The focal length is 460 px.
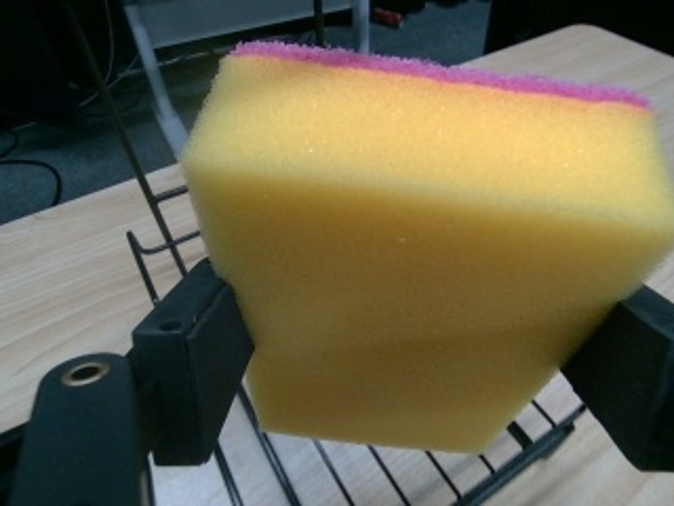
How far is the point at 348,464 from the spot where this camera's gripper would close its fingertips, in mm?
135

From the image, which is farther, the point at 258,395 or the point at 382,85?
the point at 258,395

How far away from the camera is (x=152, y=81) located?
4.587 ft

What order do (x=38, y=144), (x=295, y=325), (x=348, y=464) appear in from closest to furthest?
(x=295, y=325) < (x=348, y=464) < (x=38, y=144)

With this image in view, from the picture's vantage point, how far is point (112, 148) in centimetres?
148.3

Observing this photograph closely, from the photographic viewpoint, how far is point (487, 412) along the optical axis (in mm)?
98

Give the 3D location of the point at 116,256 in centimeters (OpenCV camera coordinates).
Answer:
(-14.4, 0.2, 30.5)

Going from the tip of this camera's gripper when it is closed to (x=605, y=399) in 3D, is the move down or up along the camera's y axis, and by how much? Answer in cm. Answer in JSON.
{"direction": "down", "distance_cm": 1.7}

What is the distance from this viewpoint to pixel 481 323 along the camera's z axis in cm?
7.0

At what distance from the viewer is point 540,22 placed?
0.95 meters

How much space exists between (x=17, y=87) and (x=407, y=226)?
161.1 centimetres

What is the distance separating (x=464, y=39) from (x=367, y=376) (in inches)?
86.17

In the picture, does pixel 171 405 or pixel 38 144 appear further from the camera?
pixel 38 144

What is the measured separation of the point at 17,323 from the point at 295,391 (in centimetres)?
24.6

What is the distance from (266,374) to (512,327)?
0.05m

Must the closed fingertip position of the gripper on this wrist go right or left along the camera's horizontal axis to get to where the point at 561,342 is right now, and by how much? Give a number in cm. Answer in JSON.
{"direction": "right", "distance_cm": 2.2}

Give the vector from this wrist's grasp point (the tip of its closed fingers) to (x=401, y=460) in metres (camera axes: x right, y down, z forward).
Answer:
(0.016, 0.090, 0.099)

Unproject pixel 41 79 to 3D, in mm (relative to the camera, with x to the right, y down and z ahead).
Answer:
(-782, -461, 1237)

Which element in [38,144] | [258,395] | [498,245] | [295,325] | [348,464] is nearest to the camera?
[498,245]

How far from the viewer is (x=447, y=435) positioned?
0.12 m

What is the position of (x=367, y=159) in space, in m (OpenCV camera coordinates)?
(0.004, -0.011, 0.052)

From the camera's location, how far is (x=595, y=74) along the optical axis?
0.45 meters

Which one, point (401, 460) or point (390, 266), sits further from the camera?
point (401, 460)

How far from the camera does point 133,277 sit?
0.960 ft

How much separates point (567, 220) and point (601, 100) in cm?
2.0

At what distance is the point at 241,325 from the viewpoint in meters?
0.08

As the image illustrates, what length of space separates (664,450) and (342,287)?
0.05 metres
